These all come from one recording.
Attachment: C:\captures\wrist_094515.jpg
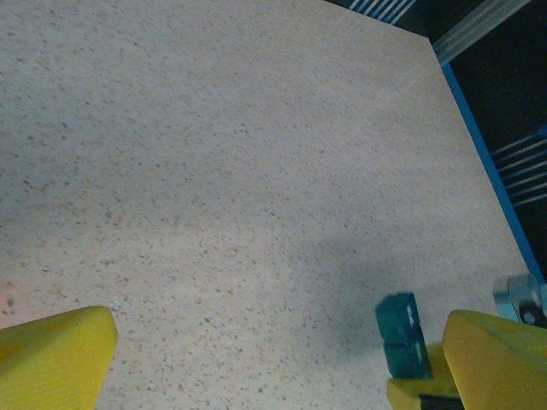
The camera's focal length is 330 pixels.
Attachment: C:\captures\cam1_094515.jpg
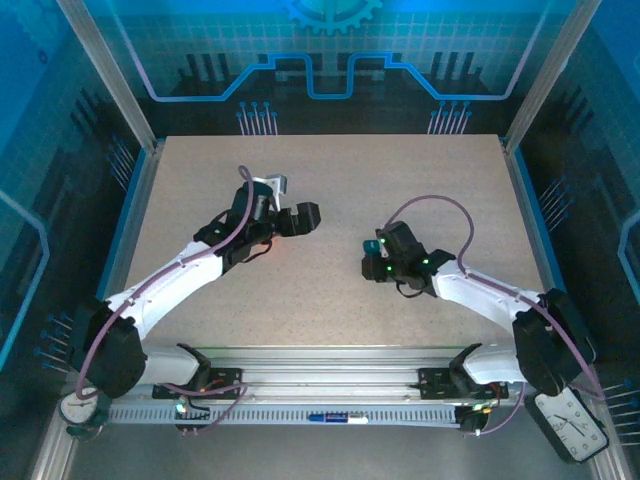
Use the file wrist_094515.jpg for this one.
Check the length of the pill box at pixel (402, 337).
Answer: 2.4 inches
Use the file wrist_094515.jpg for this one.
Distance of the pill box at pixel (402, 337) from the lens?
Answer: 9.4 inches
